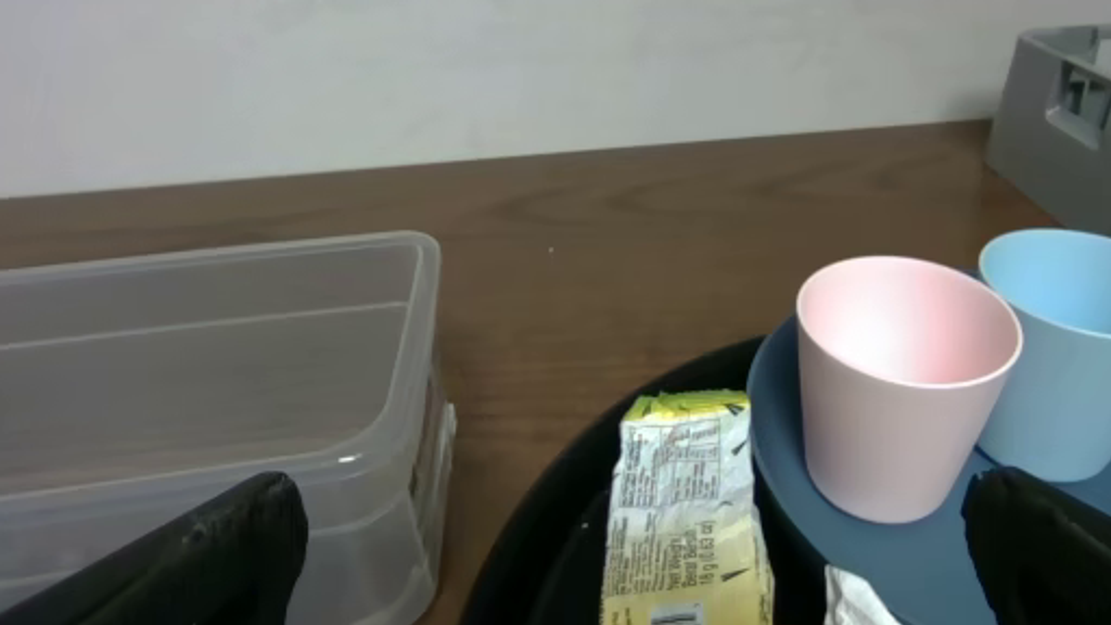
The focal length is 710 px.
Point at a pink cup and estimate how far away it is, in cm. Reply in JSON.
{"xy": [910, 339], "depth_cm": 28.5}
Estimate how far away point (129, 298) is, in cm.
29.1
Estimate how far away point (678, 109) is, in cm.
60.1
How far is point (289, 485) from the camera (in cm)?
9.4
